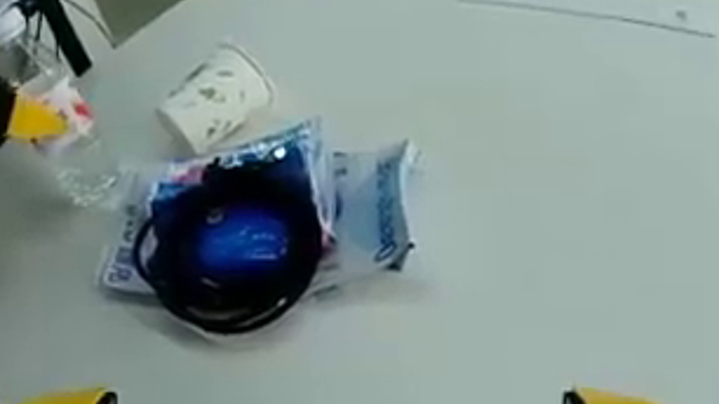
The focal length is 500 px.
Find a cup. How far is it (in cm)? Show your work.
Position in the image: (226, 90)
Endpoints: (179, 141), (256, 64)
Apparent span = sqrt((256 - 179)^2 + (141 - 64)^2) = 109 px
True span ≈ 8.5 cm
Distance from the camera = focal length * true span / apparent span = 500 * 8.5 / 109 = 39.0 cm
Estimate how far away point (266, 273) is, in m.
0.274
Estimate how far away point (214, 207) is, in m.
0.313
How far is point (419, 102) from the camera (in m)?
0.391
